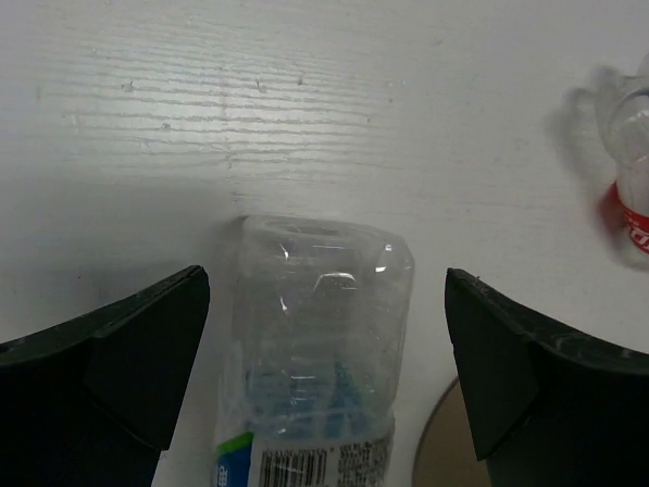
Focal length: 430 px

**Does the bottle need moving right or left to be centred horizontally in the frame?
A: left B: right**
A

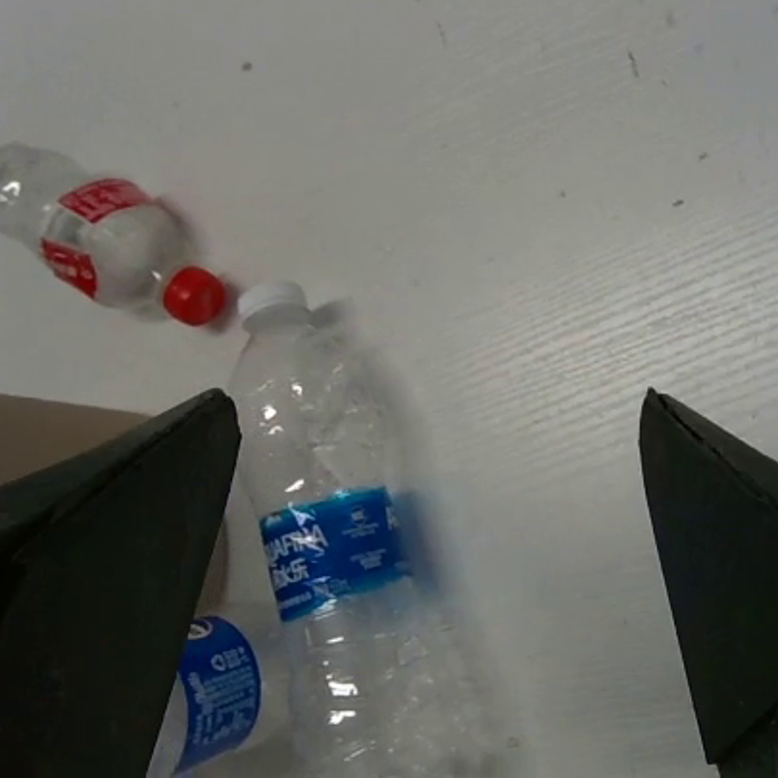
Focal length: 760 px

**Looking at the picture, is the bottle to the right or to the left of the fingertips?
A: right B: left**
B

